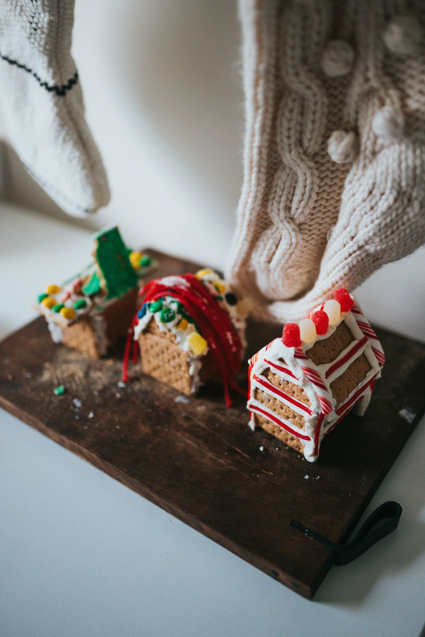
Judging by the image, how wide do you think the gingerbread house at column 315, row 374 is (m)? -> 0.078 meters
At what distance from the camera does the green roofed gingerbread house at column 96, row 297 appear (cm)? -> 58.3 centimeters
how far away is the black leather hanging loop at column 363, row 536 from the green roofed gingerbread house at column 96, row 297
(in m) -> 0.271 meters
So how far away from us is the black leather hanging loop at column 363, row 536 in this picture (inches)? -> 18.5 inches
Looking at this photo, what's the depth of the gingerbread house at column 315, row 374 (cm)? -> 47.1 centimeters
